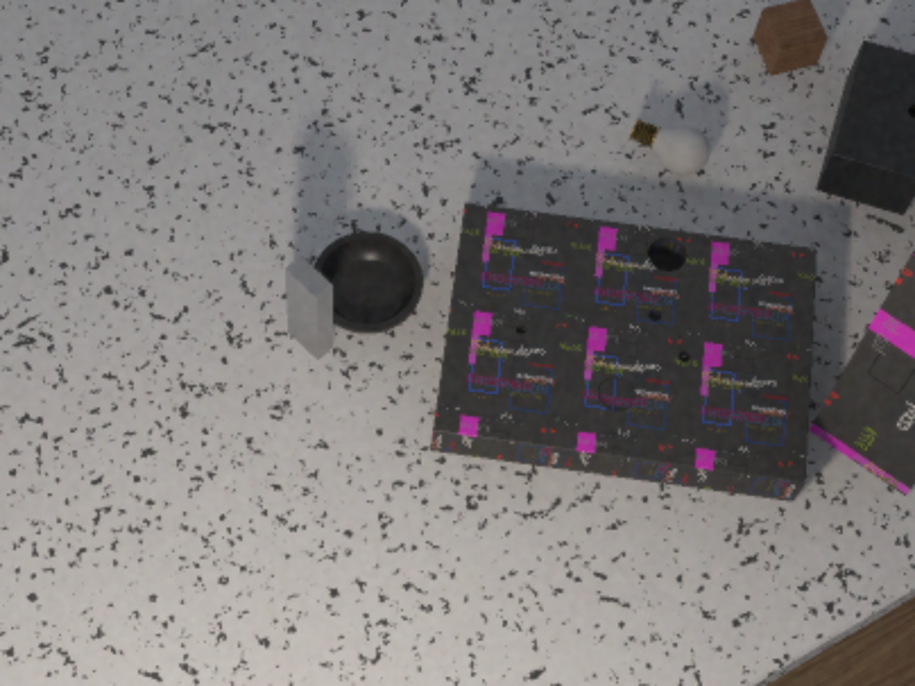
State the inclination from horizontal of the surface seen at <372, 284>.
0°.
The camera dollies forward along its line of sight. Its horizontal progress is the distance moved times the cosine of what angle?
64°.
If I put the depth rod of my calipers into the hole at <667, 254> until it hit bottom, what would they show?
0.019 m.
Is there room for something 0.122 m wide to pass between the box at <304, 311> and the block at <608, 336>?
No.
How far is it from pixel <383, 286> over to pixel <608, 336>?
0.126 m.
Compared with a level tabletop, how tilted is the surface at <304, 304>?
89°.
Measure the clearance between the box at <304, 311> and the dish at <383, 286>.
0.006 m.
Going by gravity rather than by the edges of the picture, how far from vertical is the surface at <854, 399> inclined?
0°.
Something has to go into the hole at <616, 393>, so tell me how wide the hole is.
0.020 m.
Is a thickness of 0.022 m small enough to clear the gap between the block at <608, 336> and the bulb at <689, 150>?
Yes.
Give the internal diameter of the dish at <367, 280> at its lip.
0.052 m.
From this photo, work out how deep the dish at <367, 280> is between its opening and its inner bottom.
0.012 m.
